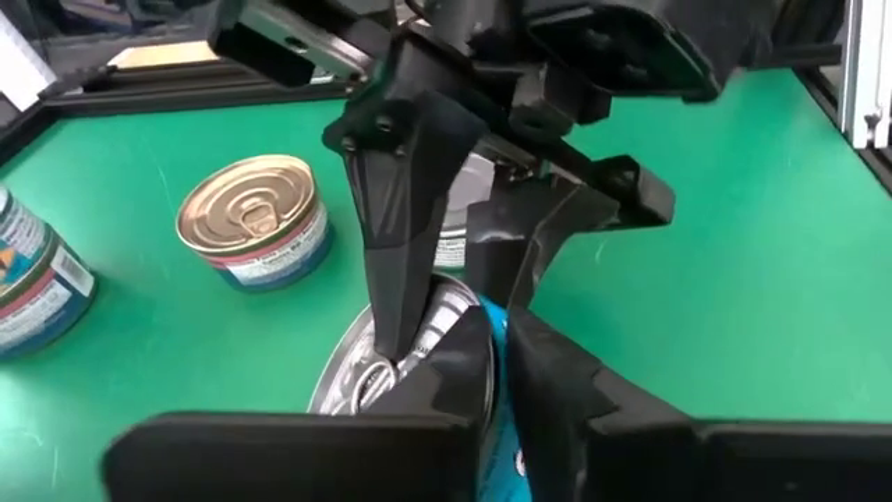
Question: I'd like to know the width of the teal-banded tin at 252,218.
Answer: ~7.3 cm

